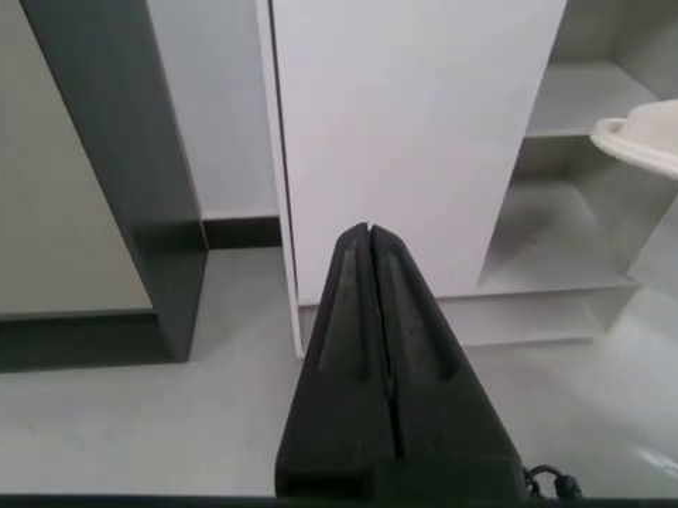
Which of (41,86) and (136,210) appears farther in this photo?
(136,210)

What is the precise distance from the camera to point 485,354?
0.572 metres

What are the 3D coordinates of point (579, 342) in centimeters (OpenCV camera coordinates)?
(30.5, 11.2, 58.7)

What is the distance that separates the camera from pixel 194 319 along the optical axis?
1.952 feet

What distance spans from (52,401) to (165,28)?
17.04 inches

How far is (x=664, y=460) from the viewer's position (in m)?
0.487

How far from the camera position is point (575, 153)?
60.6 cm

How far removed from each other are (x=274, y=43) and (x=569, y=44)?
393mm

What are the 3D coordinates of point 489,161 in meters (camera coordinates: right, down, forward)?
(0.123, -0.076, 0.382)

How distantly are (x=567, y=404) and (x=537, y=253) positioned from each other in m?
0.176

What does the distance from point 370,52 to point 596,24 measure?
0.353m

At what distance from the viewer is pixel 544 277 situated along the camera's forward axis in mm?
518

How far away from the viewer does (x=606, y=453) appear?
19.35 inches

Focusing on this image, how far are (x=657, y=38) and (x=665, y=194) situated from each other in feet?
0.516

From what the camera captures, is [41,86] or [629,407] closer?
[41,86]

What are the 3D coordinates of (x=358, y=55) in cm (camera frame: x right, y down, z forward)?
(1.3, -13.3, 31.3)

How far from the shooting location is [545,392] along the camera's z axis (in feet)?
1.762

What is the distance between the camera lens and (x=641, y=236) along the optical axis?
1.583ft

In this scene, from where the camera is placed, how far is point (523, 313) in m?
0.588

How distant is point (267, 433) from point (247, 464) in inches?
1.49
